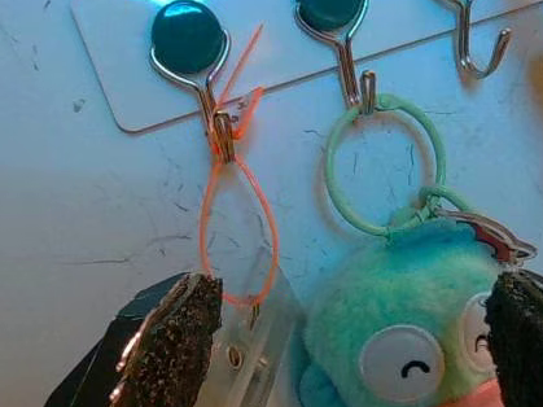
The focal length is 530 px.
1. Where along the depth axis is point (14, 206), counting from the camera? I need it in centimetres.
Around 14.2 cm.
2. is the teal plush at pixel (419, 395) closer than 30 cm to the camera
yes
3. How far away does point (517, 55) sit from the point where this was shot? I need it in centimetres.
Maybe 17.1 cm.
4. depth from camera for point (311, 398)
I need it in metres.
That's 0.145 m.
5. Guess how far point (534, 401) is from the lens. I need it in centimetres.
It's 8.2 cm away.
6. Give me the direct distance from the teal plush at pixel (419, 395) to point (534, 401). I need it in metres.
Straight line: 0.053 m.
